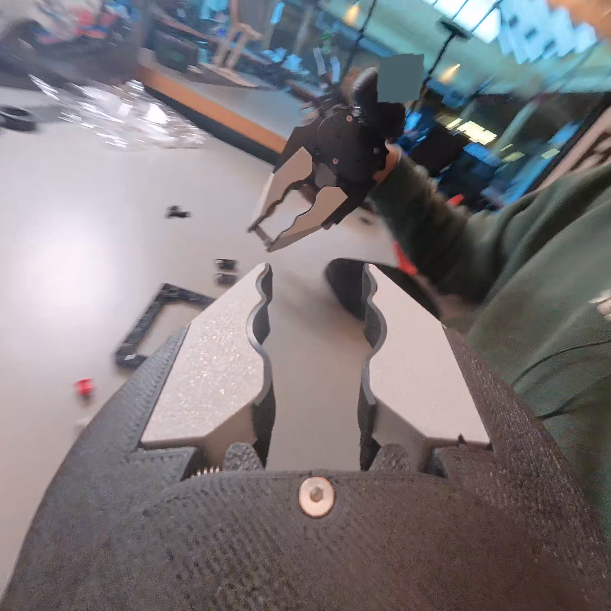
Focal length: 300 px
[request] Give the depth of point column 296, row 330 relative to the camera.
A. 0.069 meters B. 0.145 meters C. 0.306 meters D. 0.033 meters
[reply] C
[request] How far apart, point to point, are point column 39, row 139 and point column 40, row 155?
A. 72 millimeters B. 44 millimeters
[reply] B
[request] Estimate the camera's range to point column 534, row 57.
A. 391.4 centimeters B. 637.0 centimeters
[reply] A
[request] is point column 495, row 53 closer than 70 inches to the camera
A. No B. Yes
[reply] A
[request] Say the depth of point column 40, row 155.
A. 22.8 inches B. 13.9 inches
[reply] B
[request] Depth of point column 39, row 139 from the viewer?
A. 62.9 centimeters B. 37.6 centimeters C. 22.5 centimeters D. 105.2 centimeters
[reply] B
